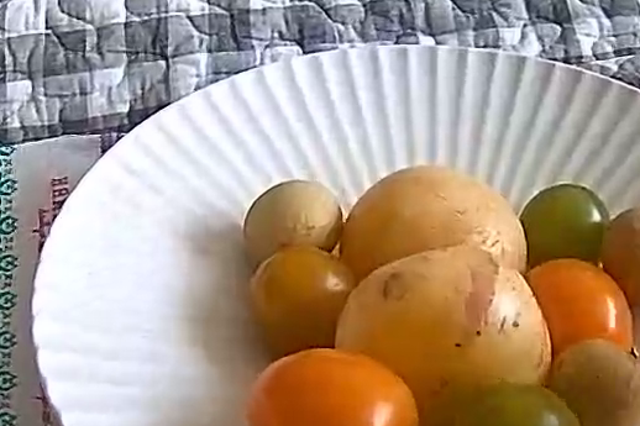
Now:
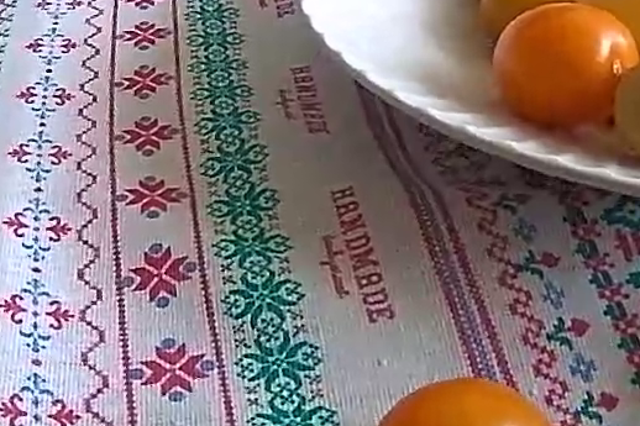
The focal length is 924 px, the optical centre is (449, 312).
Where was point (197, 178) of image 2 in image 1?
out of view
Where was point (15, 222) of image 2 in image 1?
out of view
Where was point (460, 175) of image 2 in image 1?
out of view
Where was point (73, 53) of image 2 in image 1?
out of view
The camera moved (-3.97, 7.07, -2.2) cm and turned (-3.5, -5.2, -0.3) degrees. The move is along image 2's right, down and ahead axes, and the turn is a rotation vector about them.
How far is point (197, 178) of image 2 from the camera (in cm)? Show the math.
In image 1: out of view, so can't triangulate
Depth by eye ≈ 24.3 cm
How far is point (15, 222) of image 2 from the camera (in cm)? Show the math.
In image 1: out of view, so can't triangulate
Depth by eye ≈ 22.0 cm
